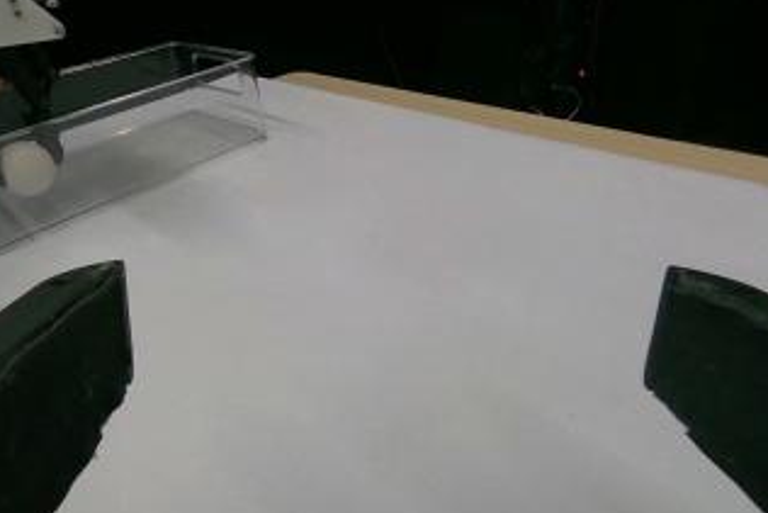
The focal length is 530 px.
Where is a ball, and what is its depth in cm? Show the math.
Position in the image: (27, 168)
Edges: (22, 142), (35, 192)
Size in pixels = √((35 - 22)² + (192 - 142)²) = 52 px
Physical size ≈ 3.7 cm
Depth = focal length · physical size / size in pixels = 530 · 3.7 / 52 = 37.7 cm
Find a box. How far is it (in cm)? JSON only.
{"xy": [149, 117], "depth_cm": 42.4}
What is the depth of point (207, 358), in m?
0.260
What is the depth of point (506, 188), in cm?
37.0
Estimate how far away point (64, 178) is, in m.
0.419
